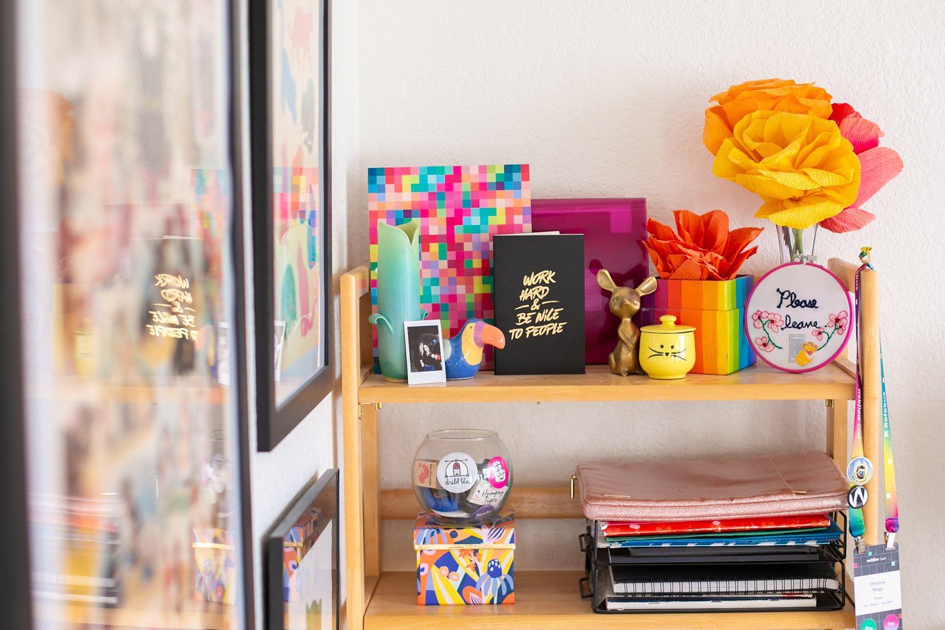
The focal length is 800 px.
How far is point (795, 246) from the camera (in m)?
1.27
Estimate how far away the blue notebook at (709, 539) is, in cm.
118.2
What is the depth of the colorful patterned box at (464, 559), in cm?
121.8
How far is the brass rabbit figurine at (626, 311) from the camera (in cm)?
121.9
